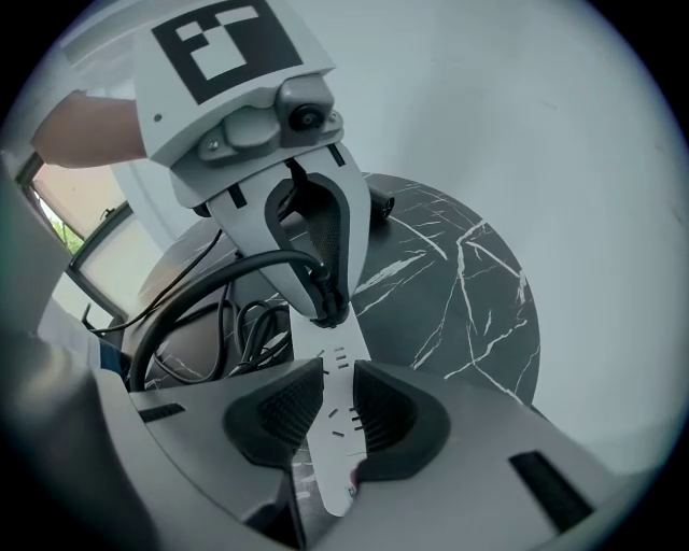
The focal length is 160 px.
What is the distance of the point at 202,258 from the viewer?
247mm

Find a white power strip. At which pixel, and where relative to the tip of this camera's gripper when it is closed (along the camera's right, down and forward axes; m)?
(336,414), offset (0.003, 0.032, -0.024)

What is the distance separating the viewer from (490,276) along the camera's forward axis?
0.575 ft

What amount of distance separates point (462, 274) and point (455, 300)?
4.5 centimetres

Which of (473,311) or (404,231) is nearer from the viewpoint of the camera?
(473,311)

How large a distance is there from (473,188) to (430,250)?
0.981ft

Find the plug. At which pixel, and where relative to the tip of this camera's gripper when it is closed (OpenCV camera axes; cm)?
[329, 302], offset (-0.4, -3.4, 1.7)

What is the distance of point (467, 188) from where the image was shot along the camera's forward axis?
1.077 ft

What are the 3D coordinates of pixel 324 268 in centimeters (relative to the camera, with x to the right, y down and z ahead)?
(-1.4, -0.7, 11.7)

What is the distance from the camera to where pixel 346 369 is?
0.333 feet

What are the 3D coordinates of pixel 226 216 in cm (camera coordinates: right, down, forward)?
(-7.6, -4.0, 8.8)

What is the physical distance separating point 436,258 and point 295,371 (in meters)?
0.214

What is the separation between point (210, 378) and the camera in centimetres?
12.0

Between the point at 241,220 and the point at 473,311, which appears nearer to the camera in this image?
the point at 241,220

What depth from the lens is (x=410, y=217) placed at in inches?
10.75

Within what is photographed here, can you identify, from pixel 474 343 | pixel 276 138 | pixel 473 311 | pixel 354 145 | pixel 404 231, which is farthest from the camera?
pixel 354 145

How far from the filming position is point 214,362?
134mm

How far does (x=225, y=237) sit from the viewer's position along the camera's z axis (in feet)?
0.919

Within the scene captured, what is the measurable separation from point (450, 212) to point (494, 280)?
17.8 cm
